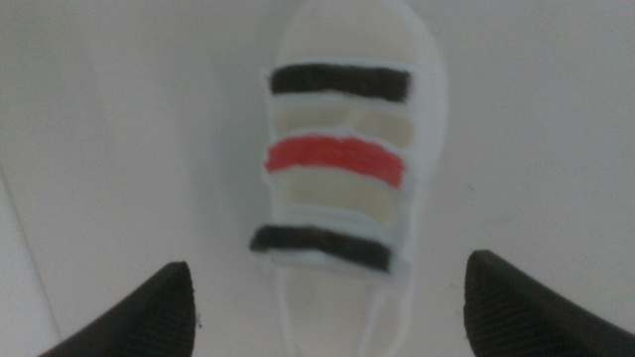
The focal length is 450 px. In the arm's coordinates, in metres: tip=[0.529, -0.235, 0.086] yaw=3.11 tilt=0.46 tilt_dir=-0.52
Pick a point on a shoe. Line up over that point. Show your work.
Shoe: pixel (337, 178)
Spot straight below the gripper: (342, 282)
Offset right in the image ~ -0.002 m
Offset up in the image ~ 0.028 m
Image right, in the arm's axes = (cos(yaw), sin(yaw)) = (cos(3.11), sin(3.11)) = (-1.000, 0.032)
Image up, in the arm's axes = (-sin(yaw), cos(yaw)) = (-0.032, -1.000)
Move = offset right * image right + offset up * image up = -0.002 * (-1.000, 0.032) + 0.028 * (-0.032, -1.000) = (0.001, -0.028) m
Target = tip + move = (0.529, -0.235) + (0.001, -0.028) = (0.530, -0.263) m
Distance to move = sqrt(0.001**2 + (-0.028)**2) = 0.028 m
Lined up before moving (within 0.02 m)? 0.028 >= 0.02, so no
